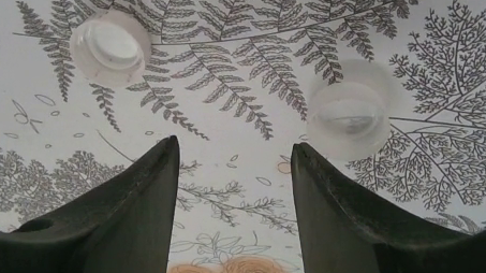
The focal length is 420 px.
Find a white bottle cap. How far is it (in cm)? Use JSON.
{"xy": [109, 44], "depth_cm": 16.7}
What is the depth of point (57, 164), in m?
0.22
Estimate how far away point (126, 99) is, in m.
0.19
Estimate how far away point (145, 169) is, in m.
0.11
